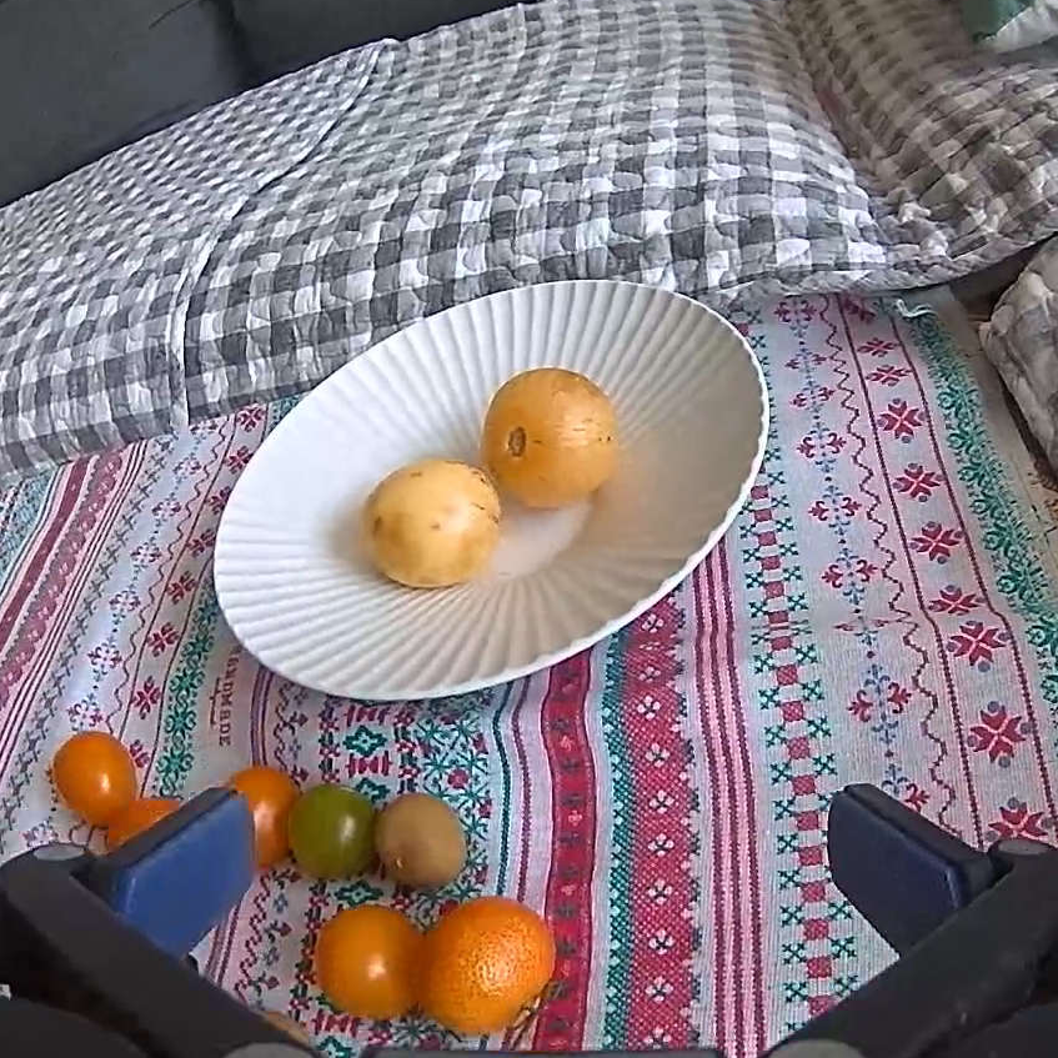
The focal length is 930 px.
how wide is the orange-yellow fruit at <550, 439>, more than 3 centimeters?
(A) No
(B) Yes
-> B
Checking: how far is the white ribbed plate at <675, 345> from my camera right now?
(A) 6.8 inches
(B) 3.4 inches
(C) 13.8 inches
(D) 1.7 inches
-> C
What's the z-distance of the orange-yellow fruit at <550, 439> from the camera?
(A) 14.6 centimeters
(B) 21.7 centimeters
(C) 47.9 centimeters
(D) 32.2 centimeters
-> D
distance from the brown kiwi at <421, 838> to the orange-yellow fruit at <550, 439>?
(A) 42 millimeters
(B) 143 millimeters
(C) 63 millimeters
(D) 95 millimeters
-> B
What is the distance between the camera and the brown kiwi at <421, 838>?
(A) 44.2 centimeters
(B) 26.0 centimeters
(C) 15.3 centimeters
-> B
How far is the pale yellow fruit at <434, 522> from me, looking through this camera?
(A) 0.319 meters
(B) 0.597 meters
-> A
